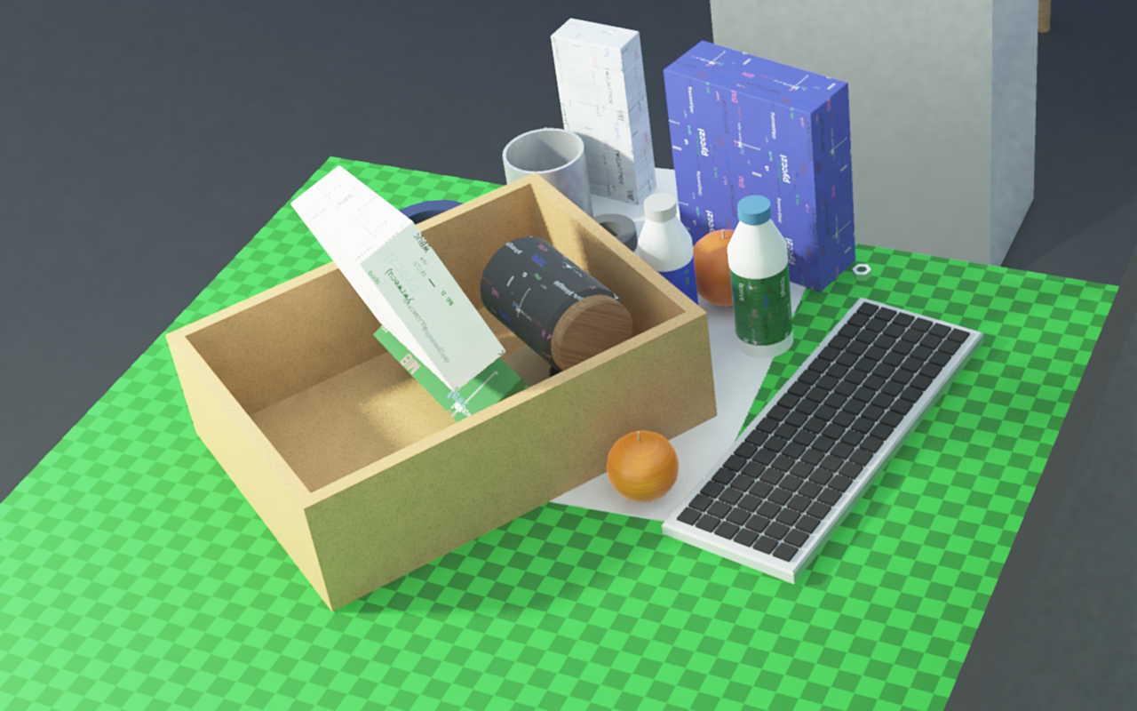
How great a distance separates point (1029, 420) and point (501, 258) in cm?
50.2

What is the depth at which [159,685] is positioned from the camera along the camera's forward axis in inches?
64.85

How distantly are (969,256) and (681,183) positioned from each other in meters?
1.456

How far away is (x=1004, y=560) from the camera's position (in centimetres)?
163.9

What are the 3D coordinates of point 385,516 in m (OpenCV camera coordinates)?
(-0.154, 0.136, 1.667)

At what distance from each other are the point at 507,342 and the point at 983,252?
1576 mm

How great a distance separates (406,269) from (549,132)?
1.604 feet

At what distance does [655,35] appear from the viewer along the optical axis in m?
4.179

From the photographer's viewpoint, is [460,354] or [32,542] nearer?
[460,354]

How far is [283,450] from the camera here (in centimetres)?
185.9

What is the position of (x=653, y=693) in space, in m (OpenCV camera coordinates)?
(0.067, 0.269, 1.573)

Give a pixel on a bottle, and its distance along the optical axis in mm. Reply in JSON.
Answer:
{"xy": [759, 282], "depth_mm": 1826}

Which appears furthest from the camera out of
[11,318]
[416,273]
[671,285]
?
[11,318]

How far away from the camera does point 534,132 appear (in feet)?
6.846

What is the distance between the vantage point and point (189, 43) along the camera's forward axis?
441.1 cm

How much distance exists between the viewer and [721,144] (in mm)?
1923

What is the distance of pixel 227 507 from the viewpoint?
5.945 ft

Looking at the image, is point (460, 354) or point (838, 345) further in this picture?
point (838, 345)
